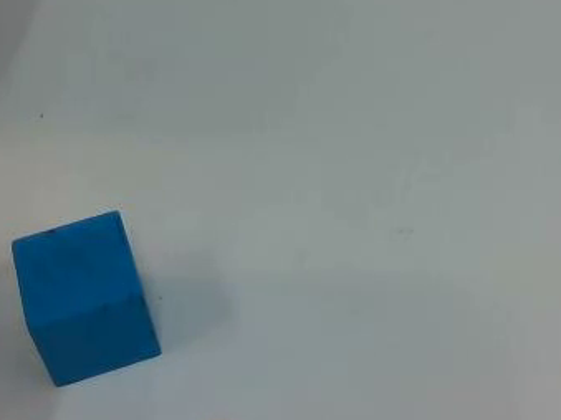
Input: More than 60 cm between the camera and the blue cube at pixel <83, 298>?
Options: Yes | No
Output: No
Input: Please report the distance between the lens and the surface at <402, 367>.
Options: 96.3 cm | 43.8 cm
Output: 43.8 cm
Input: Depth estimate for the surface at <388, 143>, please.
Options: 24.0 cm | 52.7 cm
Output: 52.7 cm
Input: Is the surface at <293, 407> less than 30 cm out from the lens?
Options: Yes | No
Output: No
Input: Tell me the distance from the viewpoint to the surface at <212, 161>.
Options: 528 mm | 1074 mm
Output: 528 mm
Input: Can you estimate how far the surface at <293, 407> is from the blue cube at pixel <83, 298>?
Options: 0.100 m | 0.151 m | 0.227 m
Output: 0.100 m
